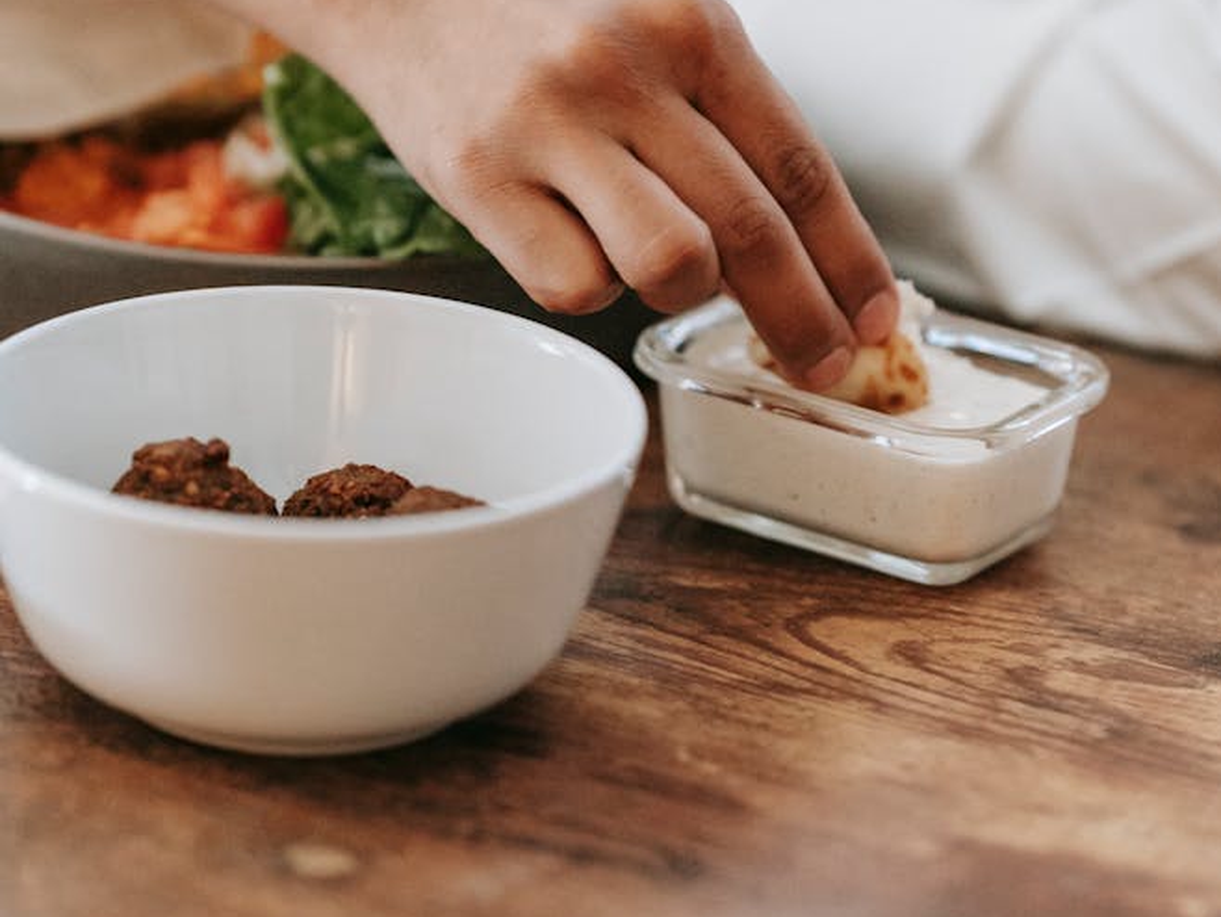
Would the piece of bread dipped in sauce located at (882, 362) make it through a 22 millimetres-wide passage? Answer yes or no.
no
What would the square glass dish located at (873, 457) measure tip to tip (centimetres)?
around 10.4 centimetres
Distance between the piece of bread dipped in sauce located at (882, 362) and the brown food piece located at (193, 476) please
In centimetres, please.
around 18.8 centimetres
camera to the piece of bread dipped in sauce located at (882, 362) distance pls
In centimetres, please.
around 80.2 centimetres
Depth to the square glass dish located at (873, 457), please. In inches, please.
around 31.1 inches
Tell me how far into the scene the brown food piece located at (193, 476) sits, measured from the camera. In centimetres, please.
around 70.6 centimetres
